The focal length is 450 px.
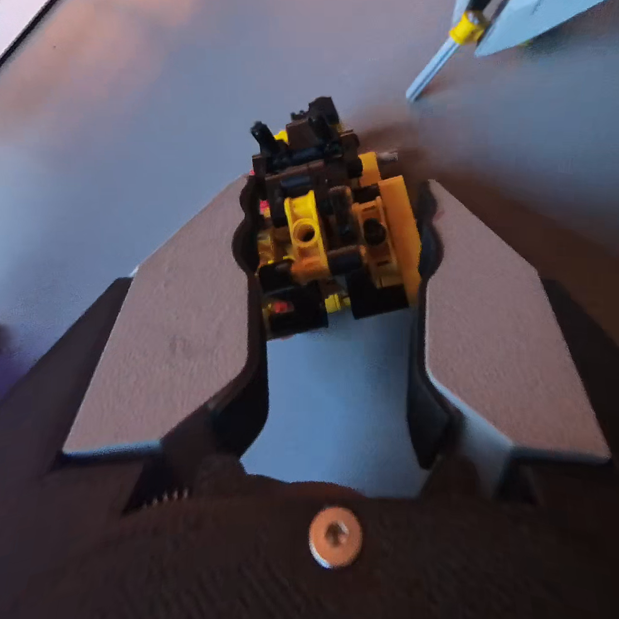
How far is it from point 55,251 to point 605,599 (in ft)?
0.778

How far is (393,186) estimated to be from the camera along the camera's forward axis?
0.127 m

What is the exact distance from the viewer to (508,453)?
0.065 metres

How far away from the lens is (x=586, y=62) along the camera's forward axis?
141mm

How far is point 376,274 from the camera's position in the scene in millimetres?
121

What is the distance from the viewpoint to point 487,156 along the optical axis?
0.495 ft

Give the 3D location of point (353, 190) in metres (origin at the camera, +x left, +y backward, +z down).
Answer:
(-0.013, -0.127, -0.036)

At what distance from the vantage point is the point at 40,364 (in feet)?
0.263

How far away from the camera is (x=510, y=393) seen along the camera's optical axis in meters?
0.071

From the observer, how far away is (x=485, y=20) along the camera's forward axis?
132 millimetres

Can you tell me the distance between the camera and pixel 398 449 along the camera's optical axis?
151 millimetres

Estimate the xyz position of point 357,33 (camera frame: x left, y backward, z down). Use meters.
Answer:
(-0.021, -0.179, -0.123)

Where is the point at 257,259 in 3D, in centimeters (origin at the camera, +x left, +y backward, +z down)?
(1.3, -11.7, -1.4)
